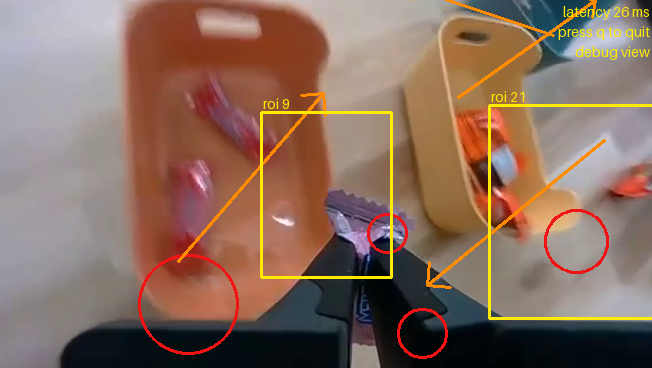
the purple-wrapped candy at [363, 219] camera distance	10.6 cm.
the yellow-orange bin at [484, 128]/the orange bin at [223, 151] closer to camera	The orange bin.
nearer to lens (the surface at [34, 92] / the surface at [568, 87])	The surface at [34, 92].
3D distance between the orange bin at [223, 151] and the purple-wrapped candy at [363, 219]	14.5 cm.
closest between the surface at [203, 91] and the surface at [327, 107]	The surface at [203, 91].
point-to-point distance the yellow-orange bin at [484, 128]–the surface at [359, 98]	9.7 cm.
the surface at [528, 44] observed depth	27.0 cm.
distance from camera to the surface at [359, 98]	27.6 cm.
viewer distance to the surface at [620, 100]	40.8 cm.
